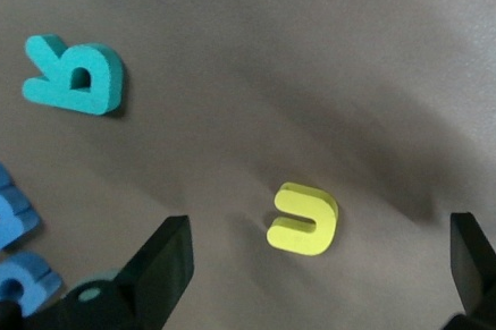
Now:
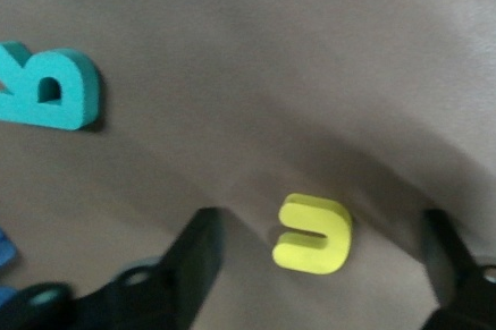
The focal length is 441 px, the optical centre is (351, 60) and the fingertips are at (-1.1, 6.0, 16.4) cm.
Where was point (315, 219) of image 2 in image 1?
[306, 205]
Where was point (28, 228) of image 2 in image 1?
[52, 200]
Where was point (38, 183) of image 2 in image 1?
[63, 160]
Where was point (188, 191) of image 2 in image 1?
[195, 175]
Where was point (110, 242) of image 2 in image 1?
[122, 218]
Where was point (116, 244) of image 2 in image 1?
[126, 220]
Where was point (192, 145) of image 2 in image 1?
[201, 134]
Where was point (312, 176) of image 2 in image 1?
[307, 165]
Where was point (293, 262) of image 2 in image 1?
[284, 243]
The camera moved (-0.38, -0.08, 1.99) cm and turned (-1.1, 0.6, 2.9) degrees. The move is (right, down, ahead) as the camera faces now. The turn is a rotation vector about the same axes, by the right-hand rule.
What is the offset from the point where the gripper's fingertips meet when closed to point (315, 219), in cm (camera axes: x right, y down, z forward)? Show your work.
Match in image 1: (306, 205)
Lens distortion: small
Without the rotation = (306, 205) rotated by (1.1, -0.6, -2.9) degrees = (309, 198)
Parallax in y = 198 - 219 = -21 px
Pixels from centre = 198 - 60 = 138 px
Depth = (focal length × move down - pixels from centre × move ahead) / parallax = (441 × (-0.08) - 138 × 1.99) / (-21) = (-35.28 - 274.62) / (-21) = -309.9 / (-21) = 14.8 cm
Right of the camera = (x - centre x) × depth / focal length = (315 - 351) × 14.8 / 441 = -1.2 cm
Down from the camera = (y - centre y) × depth / focal length = (219 - 60) × 14.8 / 441 = 5.3 cm
From the fingertips = (right, down, depth) - fingertips = (-1.2, 5.3, 14.8) - (-1.1, 6.0, 16.4) = (-0.1, -0.7, -1.6) cm
Is that point where the fingertips would close? yes
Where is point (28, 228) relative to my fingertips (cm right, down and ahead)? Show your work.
Match in image 1: (52, 200)
Lens distortion: small
Without the rotation = (52, 200) rotated by (1.1, -0.6, -2.9) degrees = (54, 207)
Parallax in x = 54 - 28 = 26 px
Pixels from centre = 54 - 351 = -297 px
Depth = (focal length × move right - pixels from centre × move ahead) / parallax = (441 × (-0.38) - (-297) × 1.99) / 26 = (-167.58 - (-591.03)) / 26 = 423.45 / 26 = 16.3 cm
Right of the camera ≈ -12.1 cm
Down from the camera ≈ 6.3 cm
From the fingertips = (right, down, depth) - fingertips = (-12.1, 6.3, 16.3) - (-1.1, 6.0, 16.4) = (-11.0, 0.3, -0.1) cm
Is that point where the fingertips would close? no
